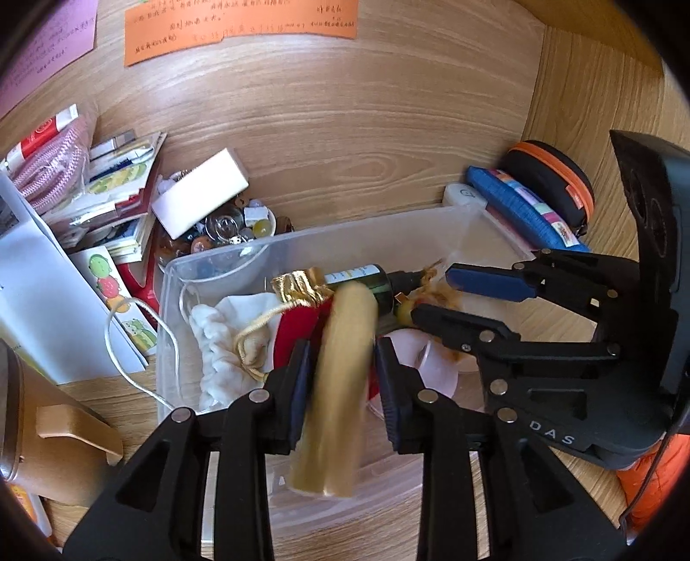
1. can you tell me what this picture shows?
a black gripper has a blurry gold cylinder between its fingers over a clear plastic bin of odds and ends, on a cluttered wooden desk with handwritten notes stuck up behind it.
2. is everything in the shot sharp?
mostly, but the gold cylinder is motion-blurred
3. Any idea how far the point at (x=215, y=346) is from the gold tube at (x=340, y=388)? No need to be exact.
approximately 77 millimeters
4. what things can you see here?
black gripper, gold cylinder, clear plastic bin, small bottle, white braided item, red fabric, zip cases, papers, brown mug, handwritten notes
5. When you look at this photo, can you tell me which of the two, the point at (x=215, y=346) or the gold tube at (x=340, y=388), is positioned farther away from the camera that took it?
the point at (x=215, y=346)
